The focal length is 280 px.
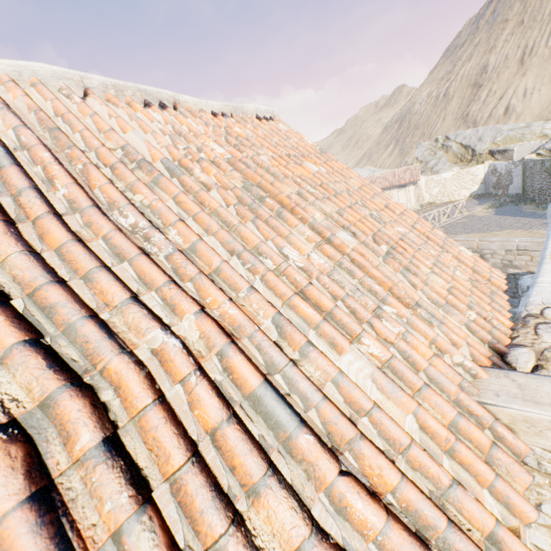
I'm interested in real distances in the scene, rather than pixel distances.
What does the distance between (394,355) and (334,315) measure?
0.42 m

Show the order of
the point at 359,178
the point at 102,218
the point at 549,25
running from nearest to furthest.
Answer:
the point at 102,218 → the point at 359,178 → the point at 549,25

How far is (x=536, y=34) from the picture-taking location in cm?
4778

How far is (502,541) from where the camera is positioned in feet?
3.90

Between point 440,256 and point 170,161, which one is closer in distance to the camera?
point 170,161

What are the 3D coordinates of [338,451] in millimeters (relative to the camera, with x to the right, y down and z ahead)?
(273, 761, 1190)

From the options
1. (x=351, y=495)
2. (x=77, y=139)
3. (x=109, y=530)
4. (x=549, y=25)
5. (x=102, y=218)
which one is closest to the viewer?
(x=109, y=530)

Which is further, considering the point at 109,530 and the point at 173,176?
the point at 173,176

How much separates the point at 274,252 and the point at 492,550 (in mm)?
1779

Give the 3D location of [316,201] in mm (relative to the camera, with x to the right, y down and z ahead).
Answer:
(423, -770, 2848)

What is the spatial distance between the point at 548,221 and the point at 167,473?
8128mm

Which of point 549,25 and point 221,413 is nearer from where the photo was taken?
point 221,413

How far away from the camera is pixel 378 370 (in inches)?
59.7

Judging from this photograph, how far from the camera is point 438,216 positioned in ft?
76.6

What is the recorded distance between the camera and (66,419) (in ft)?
2.82

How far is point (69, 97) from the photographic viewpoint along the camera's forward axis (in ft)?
7.43

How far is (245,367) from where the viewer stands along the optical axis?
121 cm

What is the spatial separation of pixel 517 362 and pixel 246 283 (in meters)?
2.21

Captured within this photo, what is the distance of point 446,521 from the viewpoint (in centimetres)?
113

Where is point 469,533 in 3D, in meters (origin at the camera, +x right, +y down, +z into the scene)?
(0.84, 1.11, 1.19)

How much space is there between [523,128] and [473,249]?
2441 cm

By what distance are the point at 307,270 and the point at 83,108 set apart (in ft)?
7.29

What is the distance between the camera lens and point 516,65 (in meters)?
48.0
